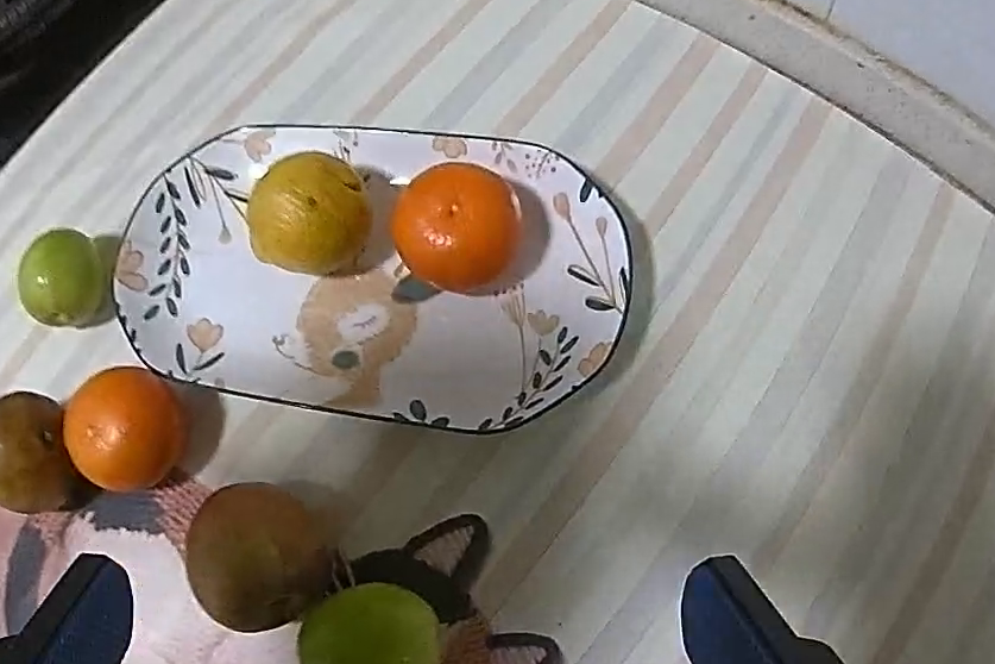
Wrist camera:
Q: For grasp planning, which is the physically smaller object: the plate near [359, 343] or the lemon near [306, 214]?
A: lemon
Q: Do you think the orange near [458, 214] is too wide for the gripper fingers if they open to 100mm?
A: no
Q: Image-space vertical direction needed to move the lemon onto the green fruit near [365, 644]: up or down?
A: down
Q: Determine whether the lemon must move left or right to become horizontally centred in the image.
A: right
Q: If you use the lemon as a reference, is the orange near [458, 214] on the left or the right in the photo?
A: right
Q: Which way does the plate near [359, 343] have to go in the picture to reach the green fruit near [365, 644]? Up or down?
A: down
